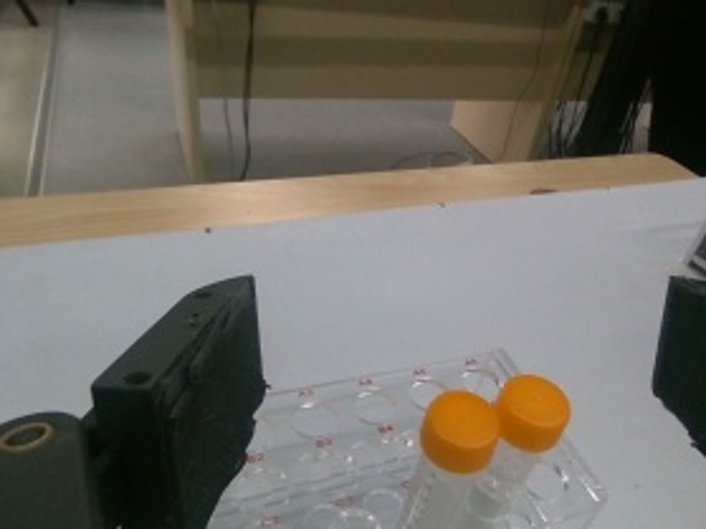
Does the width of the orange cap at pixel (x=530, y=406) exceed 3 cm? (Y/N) N
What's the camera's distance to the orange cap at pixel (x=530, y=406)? 15.6 cm.
